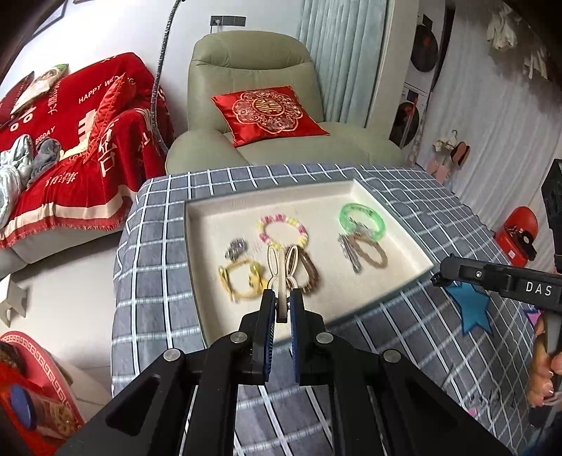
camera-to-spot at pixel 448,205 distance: 43.4 centimeters
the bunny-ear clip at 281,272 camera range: 14.2 centimeters
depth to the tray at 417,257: 26.9 centimeters
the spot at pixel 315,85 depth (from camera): 107.3 centimeters
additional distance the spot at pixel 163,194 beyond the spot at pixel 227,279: 10.0 centimeters
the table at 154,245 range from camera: 24.9 centimeters
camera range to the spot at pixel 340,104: 109.1 centimeters
